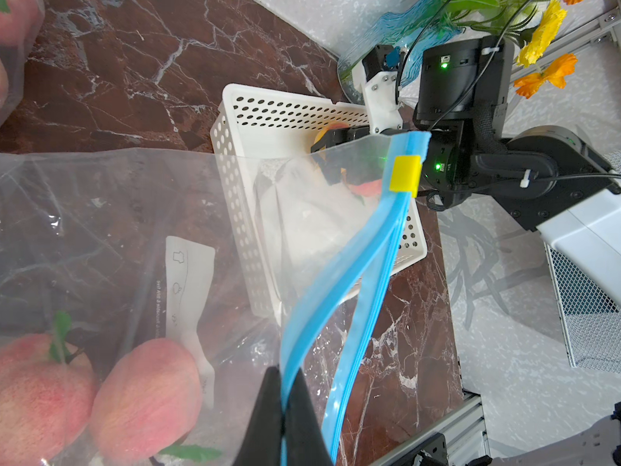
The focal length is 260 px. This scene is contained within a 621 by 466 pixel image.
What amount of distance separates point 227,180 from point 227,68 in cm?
16.3

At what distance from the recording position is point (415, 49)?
19.20 inches

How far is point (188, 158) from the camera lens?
312 millimetres

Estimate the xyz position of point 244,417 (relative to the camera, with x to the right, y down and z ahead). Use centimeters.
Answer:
(-8.0, 20.5, 30.5)

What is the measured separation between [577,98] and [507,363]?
1.921ft

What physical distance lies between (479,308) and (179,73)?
2.707 feet

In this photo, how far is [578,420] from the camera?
59.4 centimetres

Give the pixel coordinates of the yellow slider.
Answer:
(405, 174)

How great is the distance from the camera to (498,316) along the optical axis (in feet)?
2.306

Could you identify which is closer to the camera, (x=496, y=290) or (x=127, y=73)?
(x=127, y=73)

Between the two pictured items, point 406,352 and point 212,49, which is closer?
point 212,49

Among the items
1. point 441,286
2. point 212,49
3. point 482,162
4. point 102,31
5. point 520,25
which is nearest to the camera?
point 482,162

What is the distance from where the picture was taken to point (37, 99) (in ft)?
0.732

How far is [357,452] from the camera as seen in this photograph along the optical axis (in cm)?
41.3

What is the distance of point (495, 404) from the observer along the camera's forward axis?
693mm

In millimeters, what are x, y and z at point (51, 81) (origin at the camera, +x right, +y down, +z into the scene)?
(-257, -141, 232)

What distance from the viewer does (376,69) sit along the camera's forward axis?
32.1 cm

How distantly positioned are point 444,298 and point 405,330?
0.643 ft
